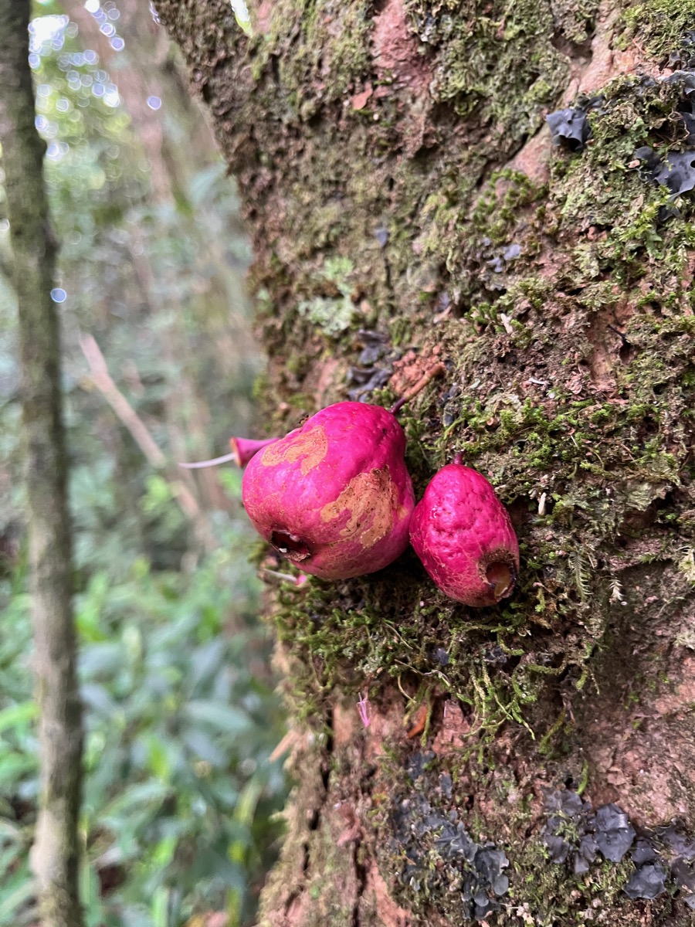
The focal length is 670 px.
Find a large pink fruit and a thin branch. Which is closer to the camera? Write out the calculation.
Large pink fruit: at (334, 491), depth ≈ 18.1 cm
Thin branch: at (140, 432), depth ≈ 102.7 cm
Depths: 18.1 < 102.7
Answer: large pink fruit
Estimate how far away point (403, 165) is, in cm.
23.0
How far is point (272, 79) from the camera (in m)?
0.247
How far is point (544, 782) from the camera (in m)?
0.186
